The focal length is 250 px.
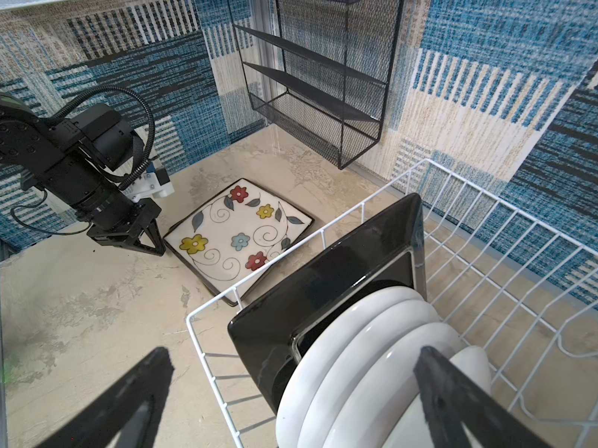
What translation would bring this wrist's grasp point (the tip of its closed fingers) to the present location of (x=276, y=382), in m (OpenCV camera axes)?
(-0.016, 0.072, 0.113)

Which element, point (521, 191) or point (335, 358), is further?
point (521, 191)

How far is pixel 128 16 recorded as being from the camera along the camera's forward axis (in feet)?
1.600

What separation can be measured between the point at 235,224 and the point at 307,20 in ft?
1.507

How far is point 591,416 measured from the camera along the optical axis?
0.313 m

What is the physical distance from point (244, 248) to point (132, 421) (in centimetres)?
38.2

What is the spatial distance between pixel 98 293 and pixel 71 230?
19.5 centimetres

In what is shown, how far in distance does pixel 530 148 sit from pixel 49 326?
0.800 metres

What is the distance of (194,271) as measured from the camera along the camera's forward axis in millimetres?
442

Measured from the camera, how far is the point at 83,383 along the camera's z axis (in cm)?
35.5

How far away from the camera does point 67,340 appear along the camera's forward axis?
1.288ft

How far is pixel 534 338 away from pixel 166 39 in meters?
0.847

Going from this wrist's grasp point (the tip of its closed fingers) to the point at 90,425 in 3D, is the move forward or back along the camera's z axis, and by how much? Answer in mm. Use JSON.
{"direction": "back", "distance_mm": 34}

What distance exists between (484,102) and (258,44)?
1.871 ft

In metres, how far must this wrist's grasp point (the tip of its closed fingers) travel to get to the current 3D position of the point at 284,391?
0.145

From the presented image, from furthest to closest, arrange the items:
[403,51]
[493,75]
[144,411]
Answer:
1. [403,51]
2. [493,75]
3. [144,411]

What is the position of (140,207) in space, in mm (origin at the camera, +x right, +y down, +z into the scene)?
(-242, -23, 380)

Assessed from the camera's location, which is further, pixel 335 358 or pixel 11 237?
pixel 11 237

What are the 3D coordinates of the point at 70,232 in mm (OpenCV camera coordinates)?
(-493, 17, 534)

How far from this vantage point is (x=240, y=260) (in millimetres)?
441

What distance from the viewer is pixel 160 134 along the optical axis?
0.642 meters

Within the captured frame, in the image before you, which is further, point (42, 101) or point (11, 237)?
point (11, 237)

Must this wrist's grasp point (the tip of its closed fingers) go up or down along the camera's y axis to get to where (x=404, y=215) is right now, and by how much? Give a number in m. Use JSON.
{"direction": "up", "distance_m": 0.057}

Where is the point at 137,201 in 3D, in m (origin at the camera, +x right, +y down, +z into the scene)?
(-0.255, -0.034, 0.392)

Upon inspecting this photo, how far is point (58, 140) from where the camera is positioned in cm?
28.5

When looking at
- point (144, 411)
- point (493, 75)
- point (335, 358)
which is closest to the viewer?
point (144, 411)

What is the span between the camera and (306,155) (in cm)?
66.3
